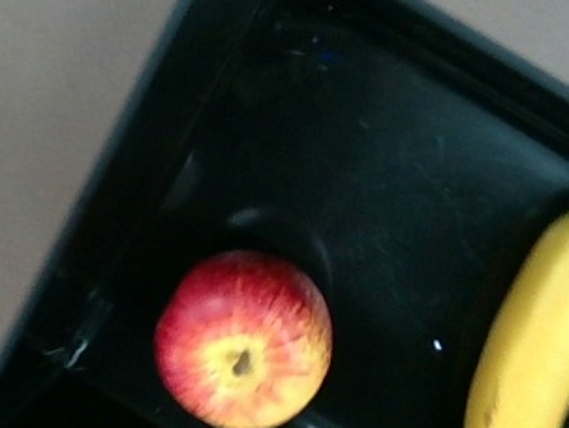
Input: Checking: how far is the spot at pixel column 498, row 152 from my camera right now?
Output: 32.2 cm
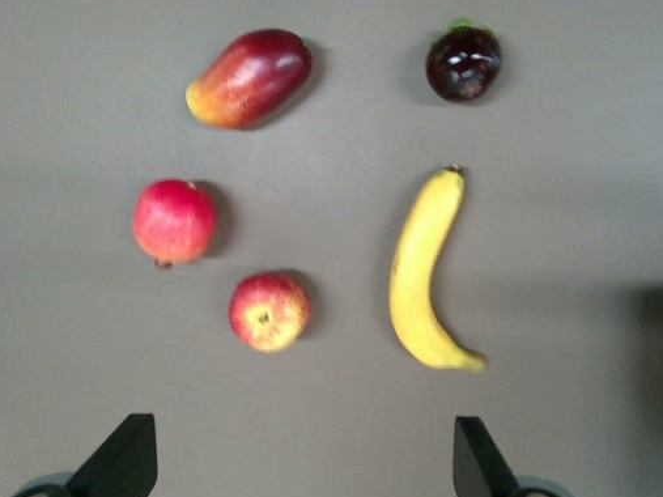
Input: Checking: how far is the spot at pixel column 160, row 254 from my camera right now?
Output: 46.7 cm
